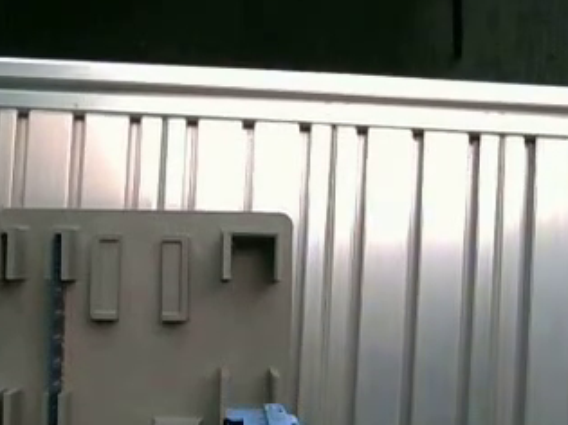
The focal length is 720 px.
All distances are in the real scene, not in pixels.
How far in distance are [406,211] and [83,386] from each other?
252mm

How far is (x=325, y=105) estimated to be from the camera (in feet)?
1.668

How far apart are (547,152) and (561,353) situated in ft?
0.464

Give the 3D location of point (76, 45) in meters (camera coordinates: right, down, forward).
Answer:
(-0.372, -0.298, 1.279)

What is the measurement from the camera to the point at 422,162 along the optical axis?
1.675 feet

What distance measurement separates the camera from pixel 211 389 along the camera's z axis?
47.2 cm

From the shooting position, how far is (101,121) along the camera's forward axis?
49.4 cm

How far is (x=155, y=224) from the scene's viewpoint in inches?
18.91

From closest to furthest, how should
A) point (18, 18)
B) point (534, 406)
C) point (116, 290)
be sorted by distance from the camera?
point (116, 290)
point (534, 406)
point (18, 18)

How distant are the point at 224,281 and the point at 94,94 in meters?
0.158

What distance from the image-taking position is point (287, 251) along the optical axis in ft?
1.599

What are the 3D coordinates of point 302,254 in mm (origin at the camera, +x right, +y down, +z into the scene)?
(12, 30, 497)

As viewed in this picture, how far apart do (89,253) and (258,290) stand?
11.7 cm

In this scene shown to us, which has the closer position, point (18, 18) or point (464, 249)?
point (464, 249)

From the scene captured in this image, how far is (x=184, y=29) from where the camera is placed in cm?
129.3

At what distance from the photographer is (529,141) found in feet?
1.707

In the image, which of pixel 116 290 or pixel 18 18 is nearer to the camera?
pixel 116 290

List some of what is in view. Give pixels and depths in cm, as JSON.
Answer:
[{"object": "grey plate", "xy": [136, 370], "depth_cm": 46.8}]
